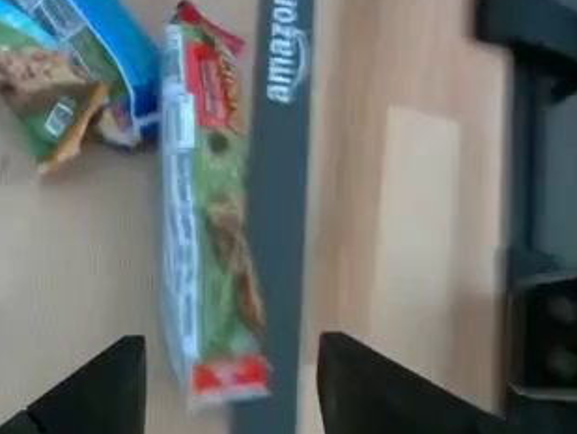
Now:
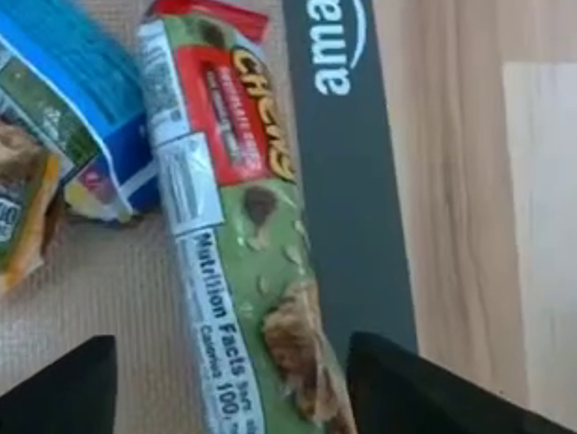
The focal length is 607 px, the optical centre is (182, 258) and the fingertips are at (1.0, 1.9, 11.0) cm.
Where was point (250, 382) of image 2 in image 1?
[194, 245]
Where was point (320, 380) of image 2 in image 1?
[236, 246]
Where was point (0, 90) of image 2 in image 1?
[72, 46]
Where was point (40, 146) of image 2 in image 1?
[93, 79]
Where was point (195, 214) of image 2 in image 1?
[179, 139]
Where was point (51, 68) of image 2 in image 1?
[108, 39]
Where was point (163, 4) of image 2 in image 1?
[182, 16]
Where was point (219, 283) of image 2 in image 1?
[186, 182]
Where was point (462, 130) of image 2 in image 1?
[355, 141]
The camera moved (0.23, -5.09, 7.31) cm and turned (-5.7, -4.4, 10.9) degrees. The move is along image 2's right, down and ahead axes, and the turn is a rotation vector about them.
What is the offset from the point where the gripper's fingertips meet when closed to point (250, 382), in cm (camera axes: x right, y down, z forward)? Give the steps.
Match in image 1: (194, 245)
Lens distortion: small
Corrected for the turn = (194, 245) rotated by (5.7, 4.4, -10.9) degrees = (232, 178)
Disparity in y = 178 − 382 = -204 px
Pixels from centre = 178 − 258 = -80 px
Depth = (focal length × move down − pixels from centre × move ahead) / disparity = (607 × (-5.09) − (-80) × 7.31) / (-204) = (-3089.63 − (-584.8)) / (-204) = -2504.83 / (-204) = 12.3 cm
Right of the camera = (x − centre x) × depth / focal length = (250 − 182) × 12.3 / 607 = 1.4 cm
Down from the camera = (y − centre y) × depth / focal length = (382 − 258) × 12.3 / 607 = 2.5 cm
From the fingertips = (right, down, depth) − fingertips = (1.4, 2.5, 12.3) − (1.0, 1.9, 11.0) = (0.4, 0.6, 1.3) cm
Between the fingers? maybe
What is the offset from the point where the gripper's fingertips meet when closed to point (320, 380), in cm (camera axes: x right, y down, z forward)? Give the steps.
Match in image 1: (236, 246)
Lens distortion: small
Corrected for the turn = (236, 246) rotated by (5.7, 4.4, -10.9) degrees = (275, 171)
Disparity in y = 171 − 380 = -209 px
Pixels from centre = 171 − 258 = -87 px
Depth = (focal length × move down − pixels from centre × move ahead) / disparity = (607 × (-5.09) − (-87) × 7.31) / (-209) = (-3089.63 − (-635.97)) / (-209) = -2453.66 / (-209) = 11.7 cm
Right of the camera = (x − centre x) × depth / focal length = (320 − 182) × 11.7 / 607 = 2.7 cm
Down from the camera = (y − centre y) × depth / focal length = (380 − 258) × 11.7 / 607 = 2.4 cm
From the fingertips = (right, down, depth) − fingertips = (2.7, 2.4, 11.7) − (1.0, 1.9, 11.0) = (1.7, 0.5, 0.7) cm
Between the fingers? maybe
